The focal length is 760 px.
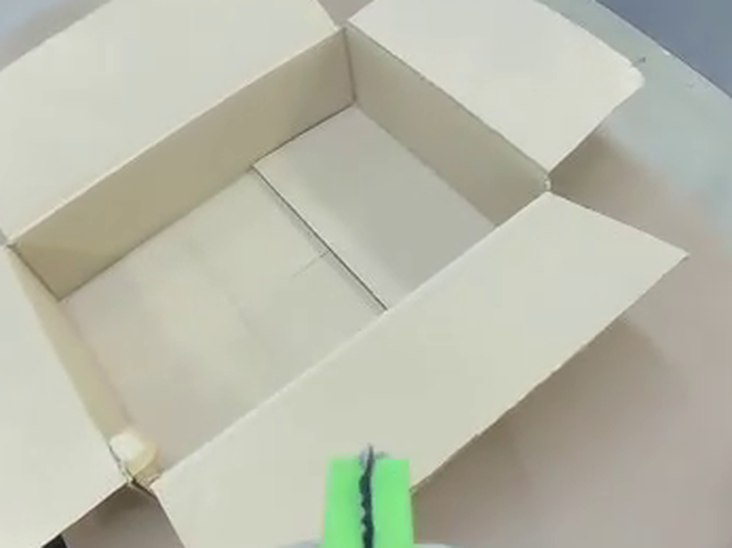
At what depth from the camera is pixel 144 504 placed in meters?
0.539

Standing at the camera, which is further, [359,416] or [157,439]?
[157,439]

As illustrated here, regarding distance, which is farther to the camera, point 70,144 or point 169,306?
point 169,306

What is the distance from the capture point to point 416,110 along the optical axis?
63.8cm

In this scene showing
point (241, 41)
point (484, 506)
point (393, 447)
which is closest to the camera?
point (393, 447)

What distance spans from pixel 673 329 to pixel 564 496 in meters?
0.166

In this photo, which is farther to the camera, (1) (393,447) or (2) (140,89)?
(2) (140,89)

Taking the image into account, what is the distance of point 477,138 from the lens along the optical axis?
584 millimetres

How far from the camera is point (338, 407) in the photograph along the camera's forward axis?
45.9 centimetres

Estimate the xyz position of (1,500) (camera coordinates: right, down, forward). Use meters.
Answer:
(-0.242, 0.151, 0.445)

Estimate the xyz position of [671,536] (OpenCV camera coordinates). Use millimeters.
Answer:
(220, 185, 484)

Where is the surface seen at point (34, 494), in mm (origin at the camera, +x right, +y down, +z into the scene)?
(-214, 143, 442)

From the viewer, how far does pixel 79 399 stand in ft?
1.547

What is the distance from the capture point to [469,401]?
1.477ft

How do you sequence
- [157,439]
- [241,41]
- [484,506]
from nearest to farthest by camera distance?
[484,506]
[157,439]
[241,41]

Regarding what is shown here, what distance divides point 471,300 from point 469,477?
0.135 meters

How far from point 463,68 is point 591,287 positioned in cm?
22.6

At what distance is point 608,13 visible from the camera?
6.740 ft

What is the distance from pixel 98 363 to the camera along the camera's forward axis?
23.77 inches

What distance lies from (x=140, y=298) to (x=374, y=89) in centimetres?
28.4

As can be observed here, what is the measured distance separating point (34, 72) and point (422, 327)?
38.2cm

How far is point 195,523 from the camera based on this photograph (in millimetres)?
429

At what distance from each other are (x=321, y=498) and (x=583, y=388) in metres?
0.232
